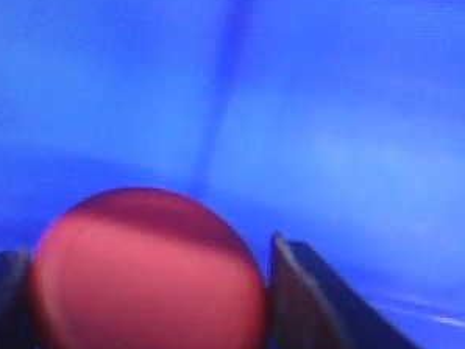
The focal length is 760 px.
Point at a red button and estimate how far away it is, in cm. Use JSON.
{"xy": [149, 296], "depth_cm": 11.0}
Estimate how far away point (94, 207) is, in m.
0.117
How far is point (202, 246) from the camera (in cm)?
11.6
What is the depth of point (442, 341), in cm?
17.9
